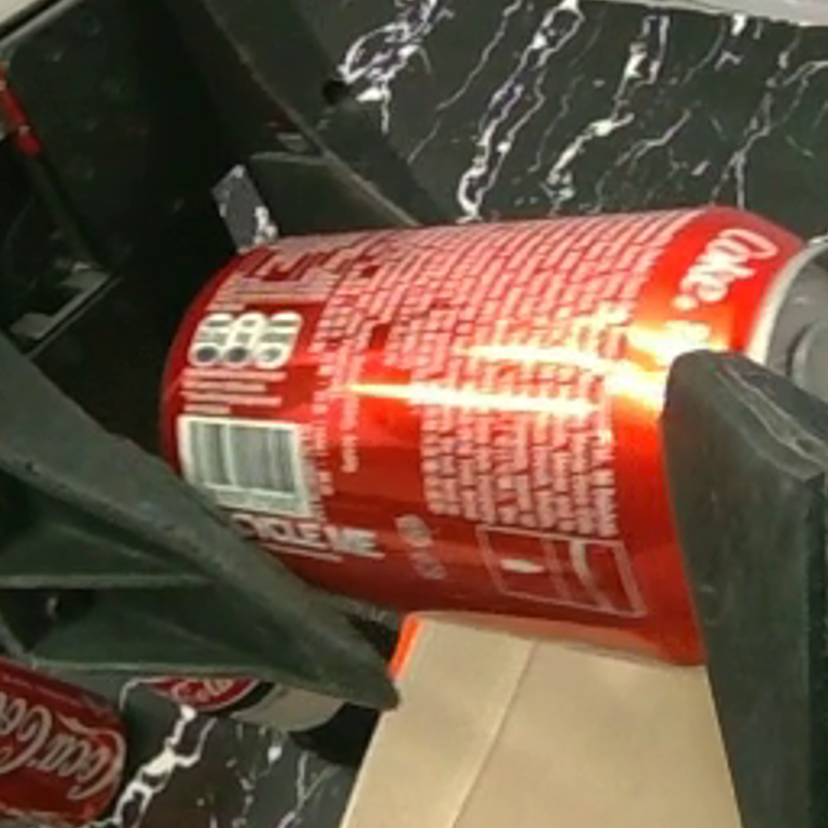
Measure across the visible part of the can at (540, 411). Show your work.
Real size ≈ 6.2 cm
Edges: (529, 221), (554, 635)
Size in the image = √((554 - 529)² + (635 - 221)²) = 415 px
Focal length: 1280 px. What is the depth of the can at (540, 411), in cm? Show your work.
Depth = focal length · real size / size in the image = 1280 · 6.2 / 415 = 19.1 cm
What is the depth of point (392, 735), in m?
0.307
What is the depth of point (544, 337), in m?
0.175
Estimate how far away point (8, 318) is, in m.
0.244
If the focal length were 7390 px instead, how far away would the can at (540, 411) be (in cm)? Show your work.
Depth = focal length · real size / size in the image = 7390 · 6.2 / 415 = 110.4 cm
